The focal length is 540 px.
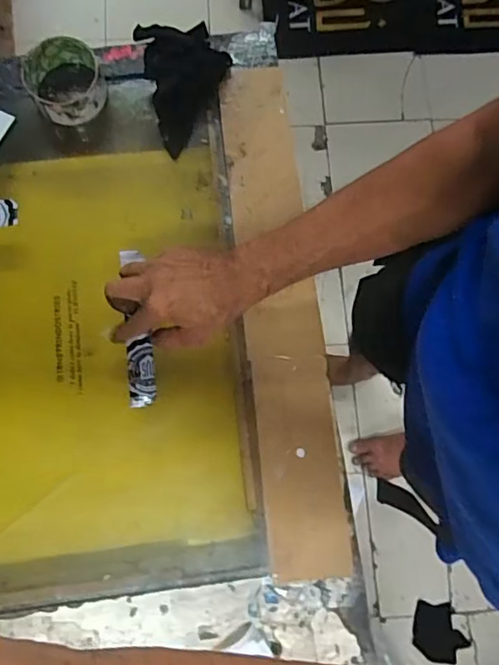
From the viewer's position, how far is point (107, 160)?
606 millimetres

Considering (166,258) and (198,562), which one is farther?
(198,562)

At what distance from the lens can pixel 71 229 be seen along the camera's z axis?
58.8cm

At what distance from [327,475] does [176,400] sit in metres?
0.173

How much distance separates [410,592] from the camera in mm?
1297

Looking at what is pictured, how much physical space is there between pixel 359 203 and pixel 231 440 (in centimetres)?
28.7

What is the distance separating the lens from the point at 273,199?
570 mm

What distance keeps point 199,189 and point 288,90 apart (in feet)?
3.093

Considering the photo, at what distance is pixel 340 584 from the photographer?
0.537 metres

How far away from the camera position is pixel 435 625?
1.280m

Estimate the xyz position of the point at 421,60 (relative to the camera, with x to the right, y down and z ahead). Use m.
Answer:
(0.467, -0.749, 1.429)

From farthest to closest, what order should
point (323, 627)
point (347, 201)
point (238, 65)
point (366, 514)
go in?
point (366, 514)
point (238, 65)
point (323, 627)
point (347, 201)

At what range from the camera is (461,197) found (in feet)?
1.385

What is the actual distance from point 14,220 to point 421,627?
1205mm

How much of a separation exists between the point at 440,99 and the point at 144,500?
131.3 centimetres

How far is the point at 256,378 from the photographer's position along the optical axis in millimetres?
557

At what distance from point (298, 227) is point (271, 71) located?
0.784 ft

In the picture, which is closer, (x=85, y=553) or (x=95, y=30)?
(x=85, y=553)

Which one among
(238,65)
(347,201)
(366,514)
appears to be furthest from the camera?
(366,514)

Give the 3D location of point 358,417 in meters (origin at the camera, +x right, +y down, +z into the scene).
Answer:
(0.257, 0.194, 1.359)

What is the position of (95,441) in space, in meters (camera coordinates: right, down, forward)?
(-0.165, 0.110, 0.583)

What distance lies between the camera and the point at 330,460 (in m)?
0.552

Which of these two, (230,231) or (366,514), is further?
(366,514)
